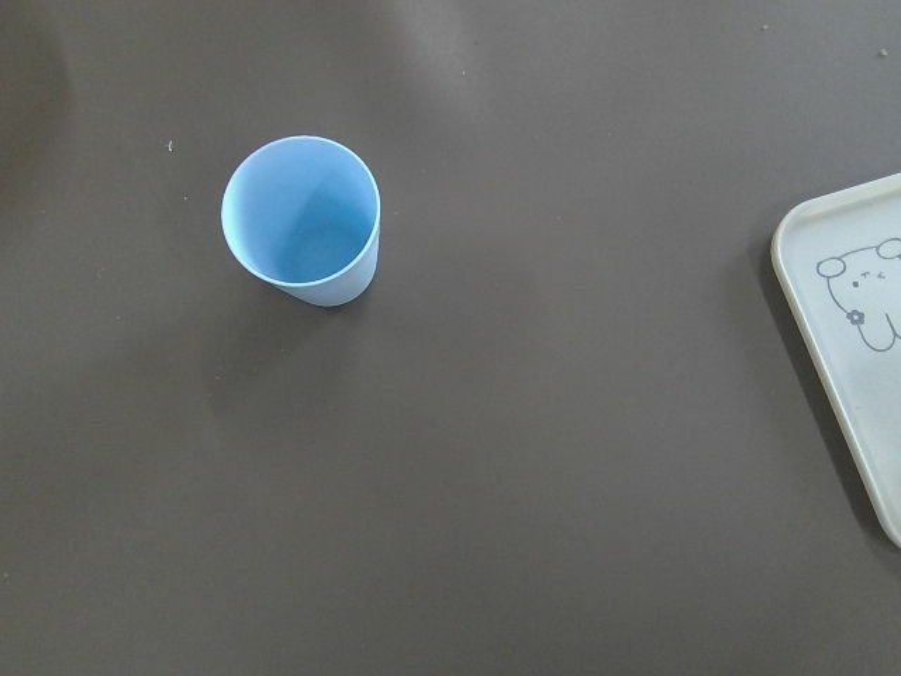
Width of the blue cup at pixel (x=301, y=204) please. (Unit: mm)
78 mm
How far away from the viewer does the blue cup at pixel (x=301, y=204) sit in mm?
375 mm
